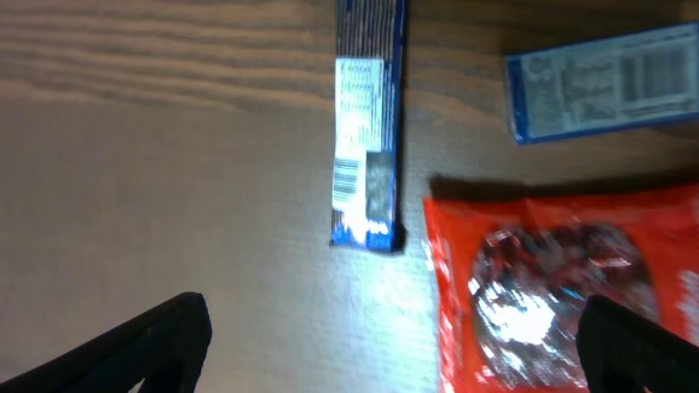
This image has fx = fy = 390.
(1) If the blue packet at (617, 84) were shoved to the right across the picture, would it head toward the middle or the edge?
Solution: the edge
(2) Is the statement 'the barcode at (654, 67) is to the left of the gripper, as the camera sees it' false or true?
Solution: false
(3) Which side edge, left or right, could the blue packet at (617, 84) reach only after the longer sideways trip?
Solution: left
